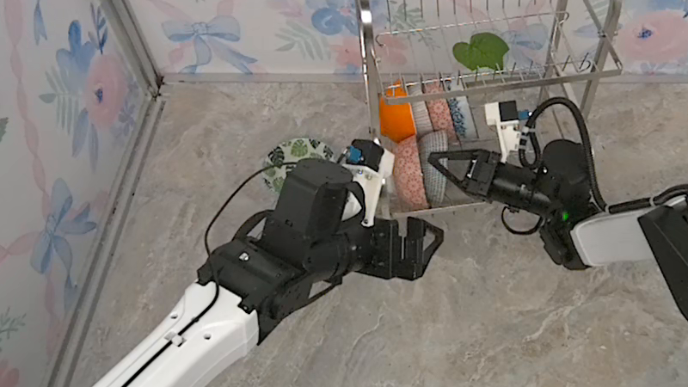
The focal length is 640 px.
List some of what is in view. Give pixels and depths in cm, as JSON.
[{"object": "white bowl orange outside", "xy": [398, 125], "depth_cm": 100.9}, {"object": "green leaf pattern bowl", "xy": [279, 156], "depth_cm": 106.0}, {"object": "green leaf-shaped dish", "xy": [483, 50], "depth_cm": 88.2}]
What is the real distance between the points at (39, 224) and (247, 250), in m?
0.523
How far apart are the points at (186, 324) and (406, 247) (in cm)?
25.6
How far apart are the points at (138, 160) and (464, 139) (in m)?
0.579
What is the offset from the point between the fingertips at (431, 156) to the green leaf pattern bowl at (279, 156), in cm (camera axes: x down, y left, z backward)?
0.2, 24.9, -12.6
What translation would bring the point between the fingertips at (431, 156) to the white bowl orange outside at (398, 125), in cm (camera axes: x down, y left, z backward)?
-4.9, 5.0, -7.5
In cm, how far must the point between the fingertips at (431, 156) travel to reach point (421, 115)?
9.5
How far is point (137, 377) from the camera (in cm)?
46.8
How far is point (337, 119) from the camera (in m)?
1.174
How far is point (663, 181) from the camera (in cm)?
108.9
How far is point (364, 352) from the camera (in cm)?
89.8
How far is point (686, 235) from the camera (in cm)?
60.6
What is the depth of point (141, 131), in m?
1.208
